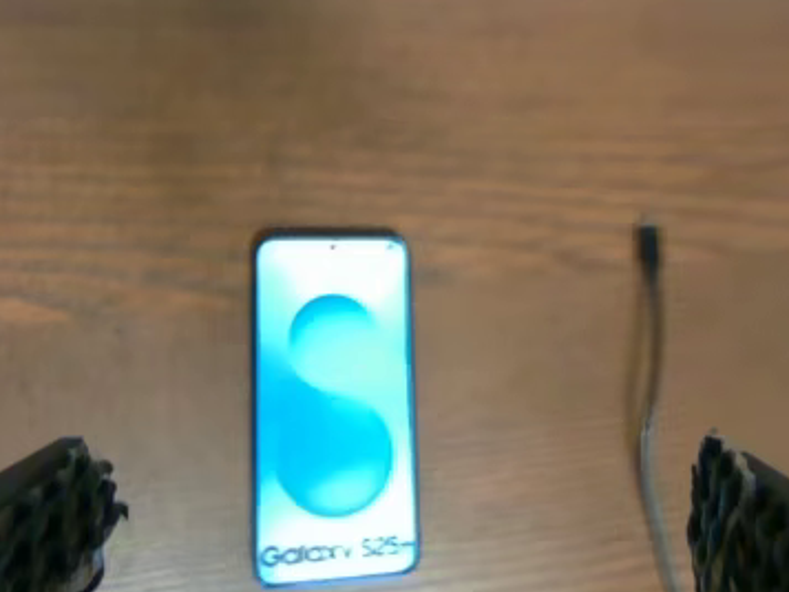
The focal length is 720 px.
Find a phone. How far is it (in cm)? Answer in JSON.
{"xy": [337, 407], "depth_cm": 33.4}
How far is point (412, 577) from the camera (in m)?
0.337
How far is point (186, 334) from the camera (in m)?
0.331
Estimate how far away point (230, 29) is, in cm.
36.2
